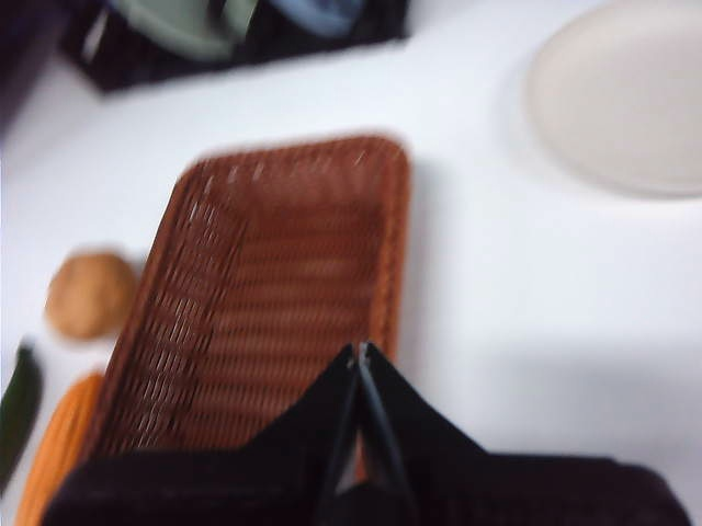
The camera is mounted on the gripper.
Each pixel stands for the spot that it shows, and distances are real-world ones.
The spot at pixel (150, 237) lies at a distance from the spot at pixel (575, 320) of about 15 inches.
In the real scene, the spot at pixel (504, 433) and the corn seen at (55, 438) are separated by 11 inches, point to point.
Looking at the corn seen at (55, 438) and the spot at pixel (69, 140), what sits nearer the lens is the corn seen at (55, 438).
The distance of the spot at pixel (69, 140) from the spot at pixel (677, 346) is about 26 inches.
